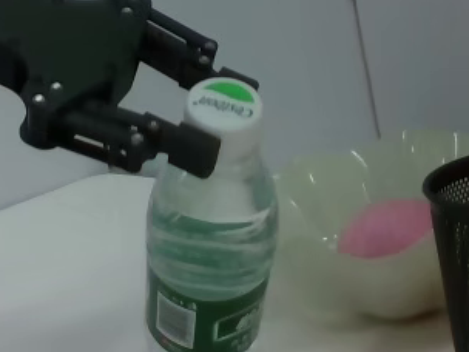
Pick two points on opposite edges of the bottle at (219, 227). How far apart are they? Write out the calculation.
True size: about 5.8 cm
Edges: (147, 221), (276, 233)
Size in pixels = sqrt((276 - 147)^2 + (233 - 221)^2) = 130 px
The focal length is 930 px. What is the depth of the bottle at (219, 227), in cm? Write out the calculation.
Distance = focal length * true size / size in pixels = 930 * 5.8 / 130 = 41.5 cm
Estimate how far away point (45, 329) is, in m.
0.605
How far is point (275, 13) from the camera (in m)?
0.735
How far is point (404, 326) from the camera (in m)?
0.492
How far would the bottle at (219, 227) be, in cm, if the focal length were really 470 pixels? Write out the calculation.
Distance = focal length * true size / size in pixels = 470 * 5.8 / 130 = 21.0 cm
